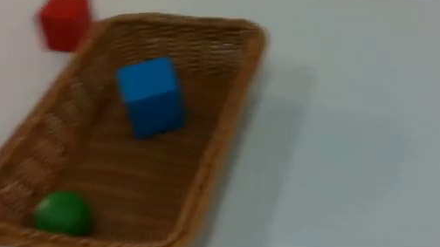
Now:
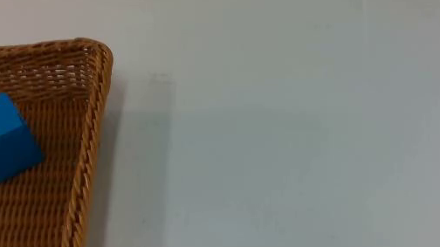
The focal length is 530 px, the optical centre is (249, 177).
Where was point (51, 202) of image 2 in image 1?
[183, 165]
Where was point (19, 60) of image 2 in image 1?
[184, 30]
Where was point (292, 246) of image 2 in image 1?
out of view
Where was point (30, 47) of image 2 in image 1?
[197, 20]
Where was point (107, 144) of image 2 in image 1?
[243, 123]
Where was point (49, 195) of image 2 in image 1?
[182, 158]
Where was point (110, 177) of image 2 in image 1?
[238, 154]
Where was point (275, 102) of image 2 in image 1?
[416, 115]
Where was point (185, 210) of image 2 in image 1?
[301, 202]
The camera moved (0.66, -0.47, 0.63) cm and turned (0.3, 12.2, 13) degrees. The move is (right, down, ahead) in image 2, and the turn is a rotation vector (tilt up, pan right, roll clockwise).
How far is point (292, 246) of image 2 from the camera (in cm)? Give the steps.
Same point in image 1: out of view, so can't triangulate
Estimated depth ≈ 44.9 cm
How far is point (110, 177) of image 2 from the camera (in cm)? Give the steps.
Same point in image 1: (238, 154)
Lens distortion: small
Corrected for the turn = (238, 154) rotated by (-0.3, -12.2, -13) degrees = (119, 172)
Disparity in x = 119 − 110 = 9 px, too small to triangulate
Estimated depth ≈ 50.1 cm
